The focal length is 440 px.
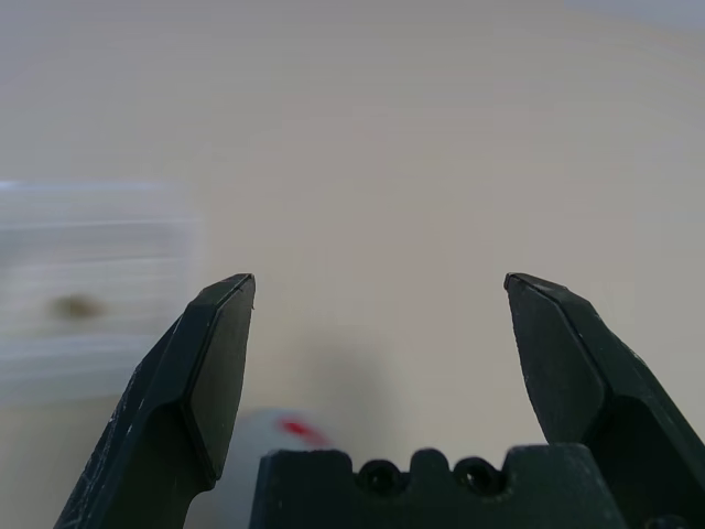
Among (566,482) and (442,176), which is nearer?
(566,482)

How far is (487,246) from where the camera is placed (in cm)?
26.9

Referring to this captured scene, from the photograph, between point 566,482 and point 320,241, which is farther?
point 320,241

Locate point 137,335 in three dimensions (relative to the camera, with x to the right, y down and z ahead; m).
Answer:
(-0.101, 0.035, 0.208)

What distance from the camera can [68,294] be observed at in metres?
0.22

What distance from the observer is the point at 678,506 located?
0.07 meters

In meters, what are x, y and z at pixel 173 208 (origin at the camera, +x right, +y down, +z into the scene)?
(-0.102, -0.032, 0.255)

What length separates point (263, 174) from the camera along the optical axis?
27.6 centimetres

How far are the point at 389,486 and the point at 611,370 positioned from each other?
1.82 inches

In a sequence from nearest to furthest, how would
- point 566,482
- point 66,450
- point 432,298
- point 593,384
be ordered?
1. point 566,482
2. point 593,384
3. point 66,450
4. point 432,298

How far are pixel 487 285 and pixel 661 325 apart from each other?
0.320 feet

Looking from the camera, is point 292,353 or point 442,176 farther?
point 442,176

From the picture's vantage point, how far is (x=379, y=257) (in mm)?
254

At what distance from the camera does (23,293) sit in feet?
0.70

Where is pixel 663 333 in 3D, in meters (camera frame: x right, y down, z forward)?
(0.174, 0.038, 0.235)

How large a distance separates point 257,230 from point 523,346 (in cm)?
17.8

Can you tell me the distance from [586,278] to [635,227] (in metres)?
0.08

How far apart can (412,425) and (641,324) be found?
0.15m

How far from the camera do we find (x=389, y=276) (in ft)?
0.81

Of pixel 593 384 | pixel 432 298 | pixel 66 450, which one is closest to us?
pixel 593 384

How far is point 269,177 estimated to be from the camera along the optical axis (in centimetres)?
27.6

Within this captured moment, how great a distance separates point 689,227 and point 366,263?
245 mm

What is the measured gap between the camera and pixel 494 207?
11.37 inches
